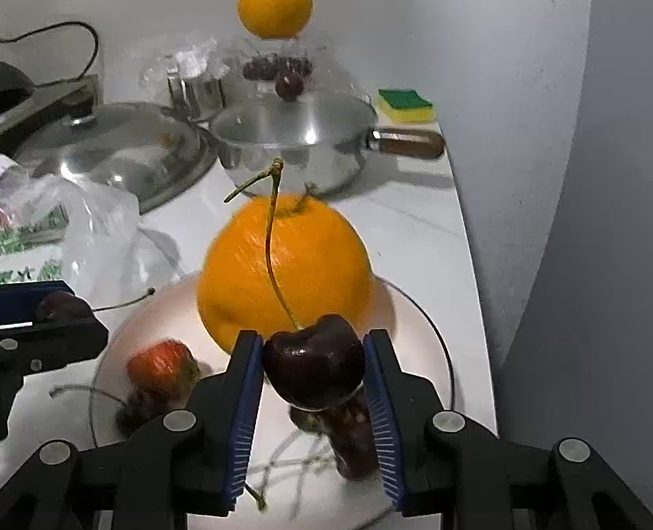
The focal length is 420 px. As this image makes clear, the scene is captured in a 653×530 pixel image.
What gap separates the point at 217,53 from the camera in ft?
1.772

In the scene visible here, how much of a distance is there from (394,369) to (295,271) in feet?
0.300

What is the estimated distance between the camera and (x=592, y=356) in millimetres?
367

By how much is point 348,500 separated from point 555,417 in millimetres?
386

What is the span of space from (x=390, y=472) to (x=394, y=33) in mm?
637

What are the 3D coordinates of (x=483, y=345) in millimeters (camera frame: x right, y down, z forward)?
(101, 53, 257)

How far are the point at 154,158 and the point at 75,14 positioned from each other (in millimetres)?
485

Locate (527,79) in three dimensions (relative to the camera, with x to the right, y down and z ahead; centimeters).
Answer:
(32.5, -29.0, 57.5)

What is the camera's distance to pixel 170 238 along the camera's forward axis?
0.359 metres

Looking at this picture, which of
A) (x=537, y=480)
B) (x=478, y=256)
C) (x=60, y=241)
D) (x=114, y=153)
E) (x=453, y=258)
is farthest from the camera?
(x=478, y=256)

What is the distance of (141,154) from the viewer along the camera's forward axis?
1.373 feet

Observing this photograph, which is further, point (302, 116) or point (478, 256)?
point (478, 256)

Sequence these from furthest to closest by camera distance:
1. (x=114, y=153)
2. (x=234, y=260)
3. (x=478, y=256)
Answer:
(x=478, y=256), (x=114, y=153), (x=234, y=260)

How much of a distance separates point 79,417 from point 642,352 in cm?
41.7

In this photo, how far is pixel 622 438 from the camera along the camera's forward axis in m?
0.283

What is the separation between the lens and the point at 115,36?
61.8 cm

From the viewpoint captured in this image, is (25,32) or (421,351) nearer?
(421,351)

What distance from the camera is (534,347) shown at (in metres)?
0.535

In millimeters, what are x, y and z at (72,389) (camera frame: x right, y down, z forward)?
(-160, 83, 227)

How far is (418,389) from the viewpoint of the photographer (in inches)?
3.80

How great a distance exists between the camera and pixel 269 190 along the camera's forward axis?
38.4cm

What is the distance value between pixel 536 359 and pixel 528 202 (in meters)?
0.316

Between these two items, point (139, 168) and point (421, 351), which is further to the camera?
point (139, 168)
